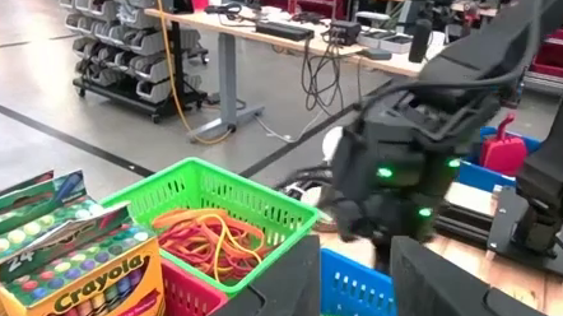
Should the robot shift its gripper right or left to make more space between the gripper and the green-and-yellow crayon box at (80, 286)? right
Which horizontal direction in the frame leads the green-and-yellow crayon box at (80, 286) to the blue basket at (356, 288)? right
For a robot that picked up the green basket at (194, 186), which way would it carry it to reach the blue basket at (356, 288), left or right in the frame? right
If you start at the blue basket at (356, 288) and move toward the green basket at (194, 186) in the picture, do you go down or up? up
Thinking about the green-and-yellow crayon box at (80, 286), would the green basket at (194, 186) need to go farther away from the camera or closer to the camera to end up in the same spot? closer
